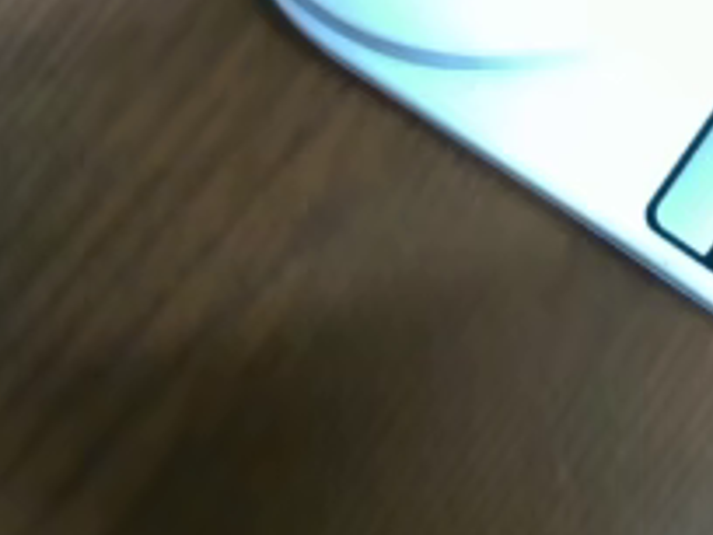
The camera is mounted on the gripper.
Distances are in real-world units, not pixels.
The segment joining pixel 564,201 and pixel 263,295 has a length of 0.083 meters.
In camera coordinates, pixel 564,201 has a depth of 0.257 meters.
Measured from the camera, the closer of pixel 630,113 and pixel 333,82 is pixel 630,113.
